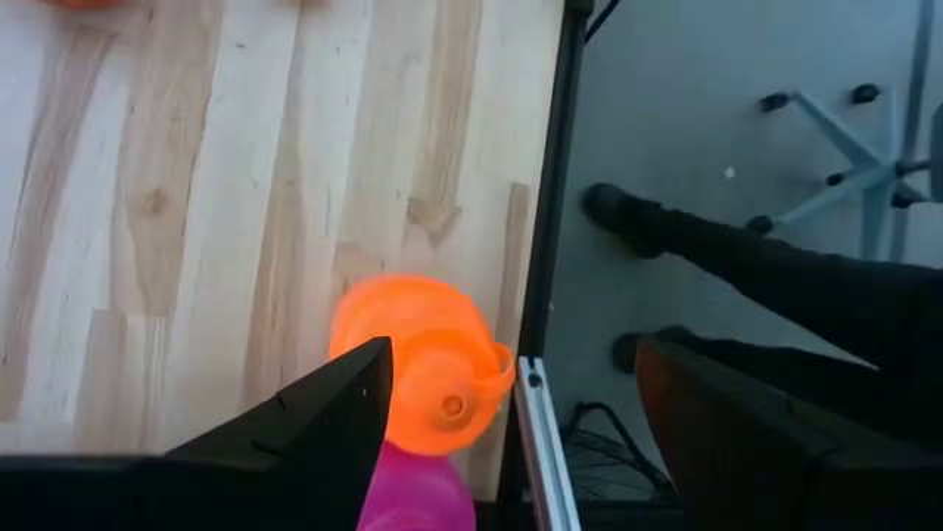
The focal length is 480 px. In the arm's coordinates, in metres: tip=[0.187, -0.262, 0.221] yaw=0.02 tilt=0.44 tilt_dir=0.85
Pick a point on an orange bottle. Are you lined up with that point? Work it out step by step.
Orange bottle: at (420, 362)
Where the gripper would land: (457, 322)
Gap right in the picture ≈ -0.013 m
Gap up in the picture ≈ -0.012 m
Picture right, in the arm's axes = (cos(yaw), sin(yaw)) = (cos(0.02), sin(0.02)) = (1.000, 0.020)
Picture up, in the arm's axes = (-sin(yaw), cos(yaw)) = (-0.020, 1.000)
Move = gap right × picture right + gap up × picture up = -0.013 × (1.000, 0.020) + (-0.012) × (-0.020, 1.000) = (-0.013, -0.012) m
Goal = tip + move = (0.187, -0.262) + (-0.013, -0.012) = (0.174, -0.274) m
Distance to move = √((-0.013)² + (-0.012)²) = 0.018 m
Lined up (within 0.02 m)? 0.018 < 0.02, so yes
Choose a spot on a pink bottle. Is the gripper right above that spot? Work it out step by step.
Pink bottle: at (416, 494)
Where the gripper would land: (457, 322)
Gap right in the picture ≈ -0.008 m
Gap up in the picture ≈ -0.081 m
Picture right, in the arm's axes = (cos(yaw), sin(yaw)) = (cos(0.02), sin(0.02)) = (1.000, 0.020)
Picture up, in the arm's axes = (-sin(yaw), cos(yaw)) = (-0.020, 1.000)
Move = gap right × picture right + gap up × picture up = -0.008 × (1.000, 0.020) + (-0.081) × (-0.020, 1.000) = (-0.006, -0.081) m
Goal = tip + move = (0.187, -0.262) + (-0.006, -0.081) = (0.181, -0.343) m
Distance to move = √((-0.006)² + (-0.081)²) = 0.081 m
Lined up (within 0.02 m)? 0.081 ≥ 0.02, so no
